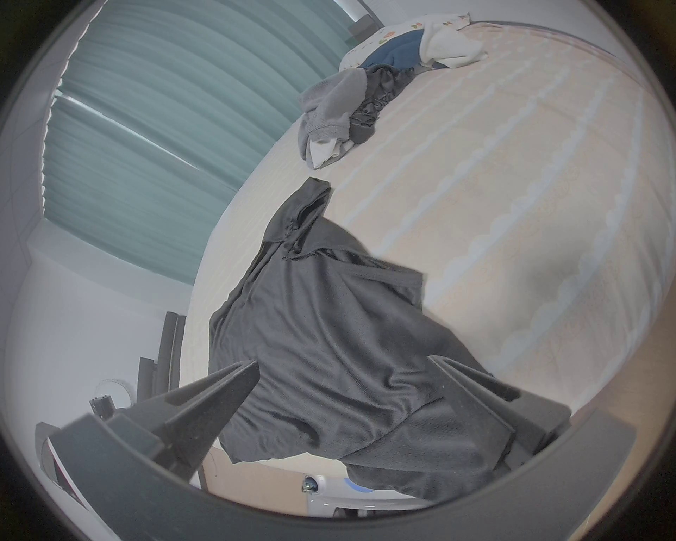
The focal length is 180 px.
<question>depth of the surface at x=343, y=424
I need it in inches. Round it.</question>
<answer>6 inches</answer>
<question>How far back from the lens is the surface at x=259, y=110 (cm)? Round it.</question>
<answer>102 centimeters</answer>
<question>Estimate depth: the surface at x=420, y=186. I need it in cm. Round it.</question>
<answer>19 centimeters</answer>
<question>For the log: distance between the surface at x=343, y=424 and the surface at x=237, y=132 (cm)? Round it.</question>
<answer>172 centimeters</answer>
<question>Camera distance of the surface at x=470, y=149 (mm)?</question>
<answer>160 millimeters</answer>
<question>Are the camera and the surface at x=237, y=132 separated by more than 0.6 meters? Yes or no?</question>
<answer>yes</answer>
